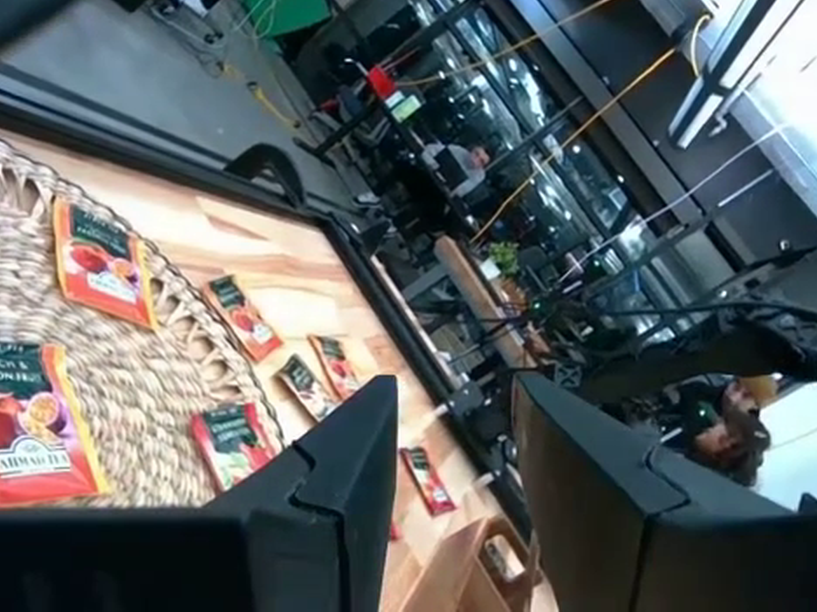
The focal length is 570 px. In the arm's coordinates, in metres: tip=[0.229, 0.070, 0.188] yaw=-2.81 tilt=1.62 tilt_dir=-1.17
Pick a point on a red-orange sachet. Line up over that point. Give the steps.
Red-orange sachet: pixel (14, 445)
Where the gripper would land: below the image
Offset right in the image ≈ -0.044 m
Offset up in the image ≈ 0.099 m
Image right, in the arm's axes = (cos(yaw), sin(yaw)) = (cos(-2.81), sin(-2.81)) = (-0.946, -0.326)
Image up, in the arm's axes = (-sin(yaw), cos(yaw)) = (0.326, -0.946)
Move = offset right × image right + offset up × image up = -0.044 × (-0.946, -0.326) + 0.099 × (0.326, -0.946) = (0.074, -0.079) m
New position = tip + move = (0.229, 0.070) + (0.074, -0.079) = (0.303, -0.009) m
Length of the move = √(0.074² + (-0.079)²) = 0.108 m
Lined up already (within 0.02 m)? 0.108 ≥ 0.02, so no
